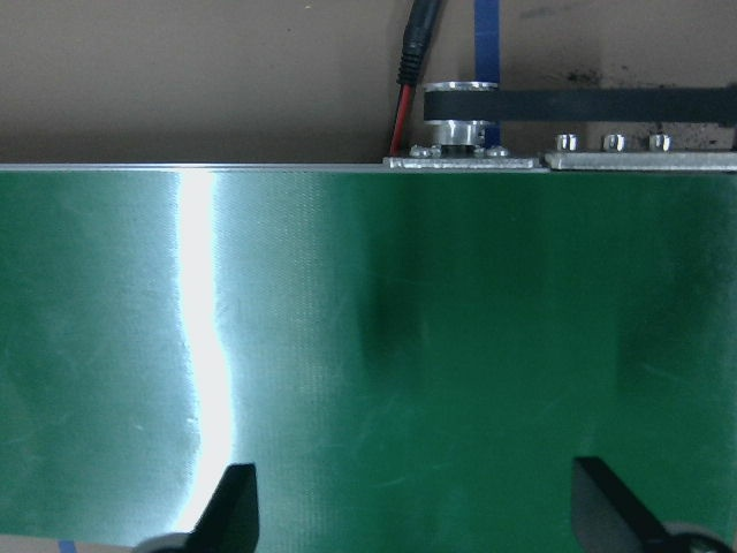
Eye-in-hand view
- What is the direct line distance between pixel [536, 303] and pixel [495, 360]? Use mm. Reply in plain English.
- I get 24 mm.
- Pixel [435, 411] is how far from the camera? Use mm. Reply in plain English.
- Depth: 190 mm.
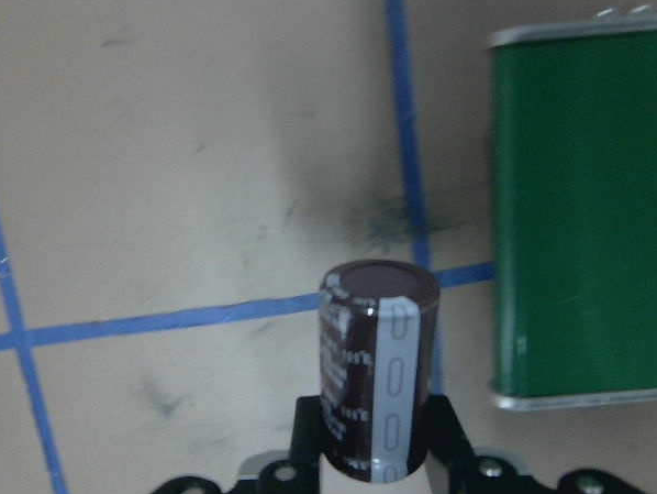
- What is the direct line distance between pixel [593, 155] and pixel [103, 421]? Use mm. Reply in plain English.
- I get 296 mm.
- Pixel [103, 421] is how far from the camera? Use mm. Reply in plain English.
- Depth: 300 mm.
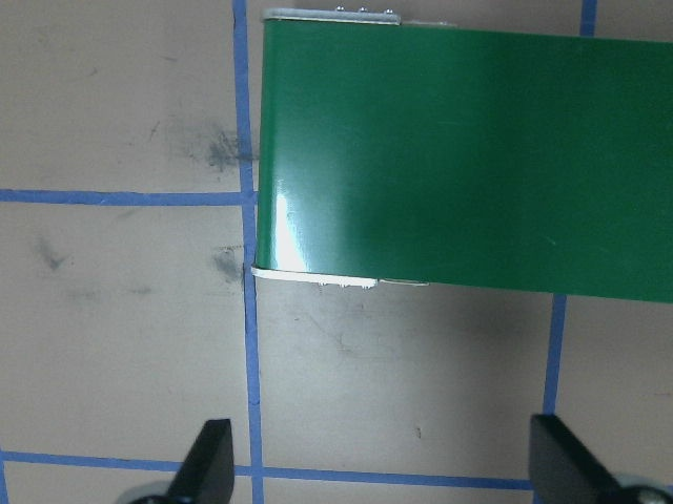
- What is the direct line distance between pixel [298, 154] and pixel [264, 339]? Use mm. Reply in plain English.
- I get 171 mm.
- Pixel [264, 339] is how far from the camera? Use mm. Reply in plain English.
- Depth: 399 mm.
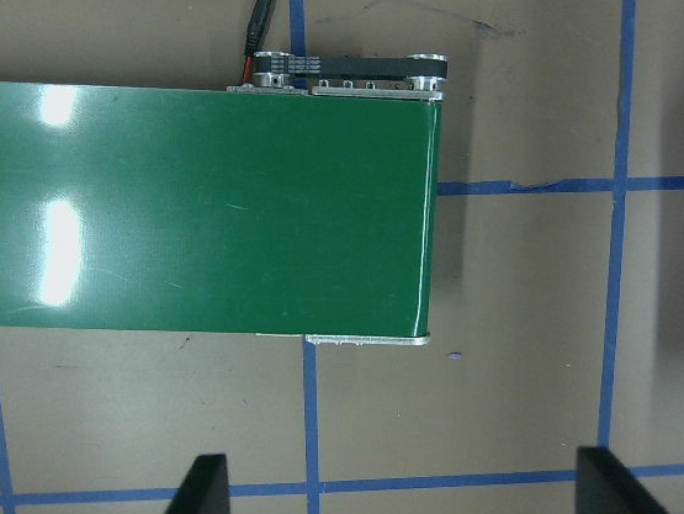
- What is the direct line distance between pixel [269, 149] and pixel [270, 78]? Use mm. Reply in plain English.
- I get 51 mm.
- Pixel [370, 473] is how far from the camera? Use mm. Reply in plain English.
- Depth: 469 mm.
